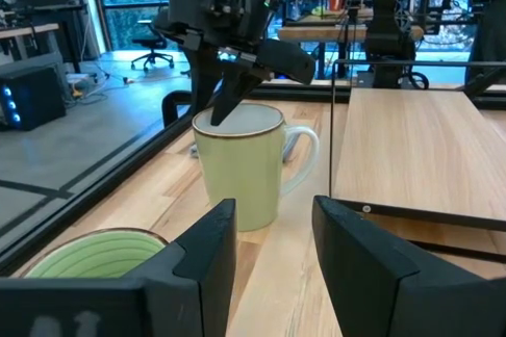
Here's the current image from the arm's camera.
> Looking at the gripper, is the cream-white ceramic mug near <241, 165> off to its left or its right?
Left
> Along the approach axis only, how far from the fingertips to the cream-white ceramic mug near <241, 165>?
Roughly 20.4 cm
